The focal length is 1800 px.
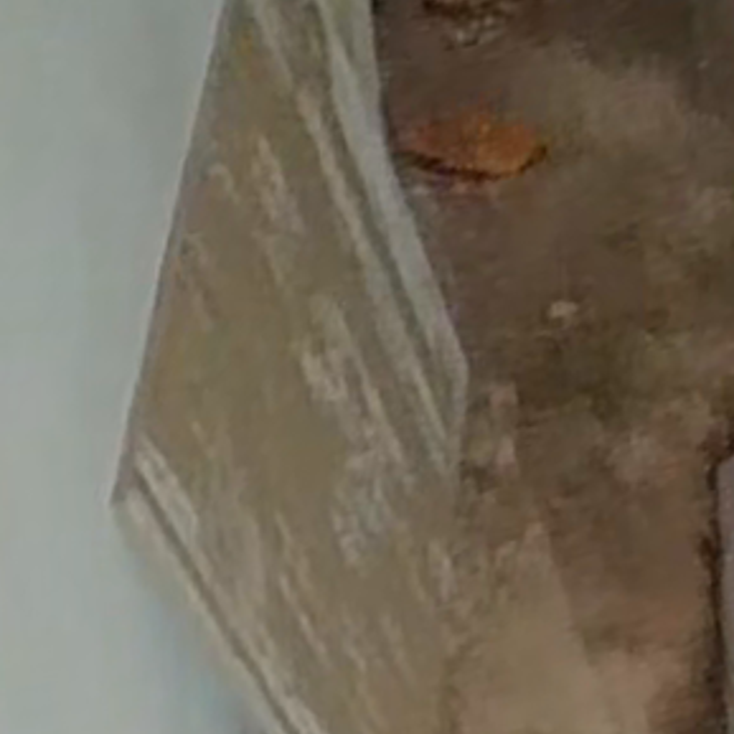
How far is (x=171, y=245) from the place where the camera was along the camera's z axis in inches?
42.79

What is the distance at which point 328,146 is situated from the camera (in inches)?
55.08

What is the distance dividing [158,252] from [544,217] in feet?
2.97

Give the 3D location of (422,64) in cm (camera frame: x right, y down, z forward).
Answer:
(6.4, -33.8, 203.5)

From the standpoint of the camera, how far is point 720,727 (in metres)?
1.49

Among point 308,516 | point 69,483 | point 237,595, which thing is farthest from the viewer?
point 308,516

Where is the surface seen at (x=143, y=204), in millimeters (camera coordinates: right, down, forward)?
(-123, -90, 1020)

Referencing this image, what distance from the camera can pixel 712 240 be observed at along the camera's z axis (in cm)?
180.1

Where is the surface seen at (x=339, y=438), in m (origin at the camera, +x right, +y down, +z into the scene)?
(-0.020, 0.052, 1.330)

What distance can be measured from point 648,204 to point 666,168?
0.151 feet

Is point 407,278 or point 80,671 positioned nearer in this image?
point 80,671

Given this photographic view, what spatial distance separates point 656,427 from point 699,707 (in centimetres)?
28.4

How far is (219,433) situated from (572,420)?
629 millimetres

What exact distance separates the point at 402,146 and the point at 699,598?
0.65 m

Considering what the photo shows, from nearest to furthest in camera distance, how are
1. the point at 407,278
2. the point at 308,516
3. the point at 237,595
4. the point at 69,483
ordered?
1. the point at 69,483
2. the point at 237,595
3. the point at 308,516
4. the point at 407,278

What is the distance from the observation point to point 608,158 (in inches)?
74.72

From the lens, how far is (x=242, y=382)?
3.861 feet

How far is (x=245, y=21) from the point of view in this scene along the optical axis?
1.26m

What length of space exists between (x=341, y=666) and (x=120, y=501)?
0.34 m

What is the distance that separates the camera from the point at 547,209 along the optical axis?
6.212 ft

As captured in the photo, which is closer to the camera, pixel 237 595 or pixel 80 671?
pixel 80 671

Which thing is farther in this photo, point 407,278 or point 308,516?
point 407,278

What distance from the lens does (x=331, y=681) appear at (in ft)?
4.17
